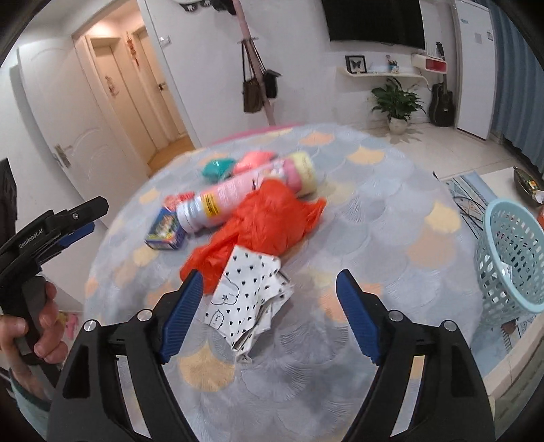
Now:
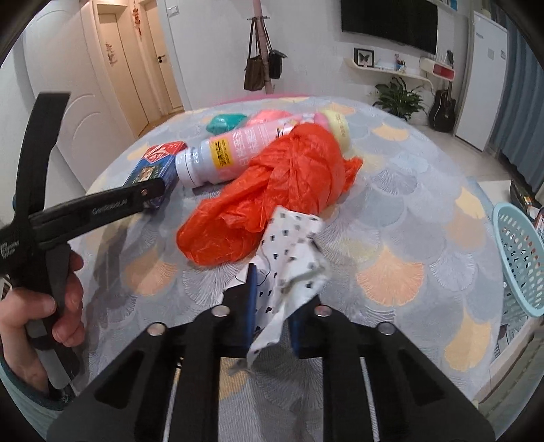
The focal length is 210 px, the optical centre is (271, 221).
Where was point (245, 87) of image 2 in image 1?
[245, 110]
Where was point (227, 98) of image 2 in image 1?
[230, 122]
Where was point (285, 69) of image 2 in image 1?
[281, 88]
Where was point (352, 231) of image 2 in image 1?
[317, 261]
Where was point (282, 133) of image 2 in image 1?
[257, 183]
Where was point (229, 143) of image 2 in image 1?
[215, 197]
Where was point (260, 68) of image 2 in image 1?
[257, 89]
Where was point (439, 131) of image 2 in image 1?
[440, 126]
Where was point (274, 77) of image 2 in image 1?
[272, 96]
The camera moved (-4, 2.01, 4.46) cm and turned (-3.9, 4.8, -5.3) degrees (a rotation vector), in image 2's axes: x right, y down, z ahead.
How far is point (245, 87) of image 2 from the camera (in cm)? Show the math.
Same point in image 1: (245, 110)
Lens distortion: too large to triangulate
Depth by eye ~ 120.3 cm
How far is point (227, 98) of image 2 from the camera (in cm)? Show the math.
Same point in image 1: (230, 122)
Lens distortion: too large to triangulate
Depth by eye ~ 150.6 cm
